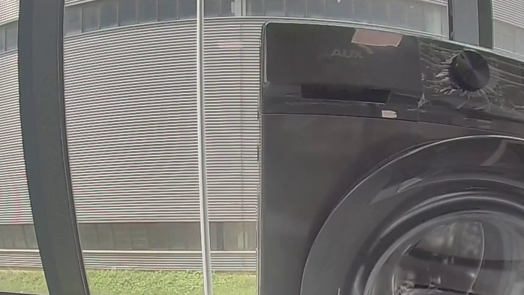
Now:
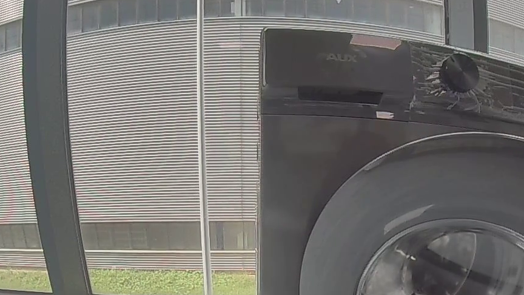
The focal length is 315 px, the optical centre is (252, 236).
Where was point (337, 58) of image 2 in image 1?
[342, 54]
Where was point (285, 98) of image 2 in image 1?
[288, 96]
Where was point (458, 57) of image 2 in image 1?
[468, 54]
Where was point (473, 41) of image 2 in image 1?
[478, 40]
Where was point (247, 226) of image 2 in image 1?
[248, 226]
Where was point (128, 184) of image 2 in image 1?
[127, 185]
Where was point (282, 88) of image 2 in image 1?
[285, 85]
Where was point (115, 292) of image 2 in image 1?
[114, 293]
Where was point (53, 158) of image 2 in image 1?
[52, 158]
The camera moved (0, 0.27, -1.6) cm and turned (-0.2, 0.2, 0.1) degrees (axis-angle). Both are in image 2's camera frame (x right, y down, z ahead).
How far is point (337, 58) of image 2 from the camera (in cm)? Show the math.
Match in image 1: (342, 54)
Lens distortion: too large to triangulate
Estimated depth ≈ 38.3 cm
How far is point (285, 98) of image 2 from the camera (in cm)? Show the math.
Match in image 1: (288, 96)
Lens distortion: too large to triangulate
Estimated depth ≈ 40.2 cm
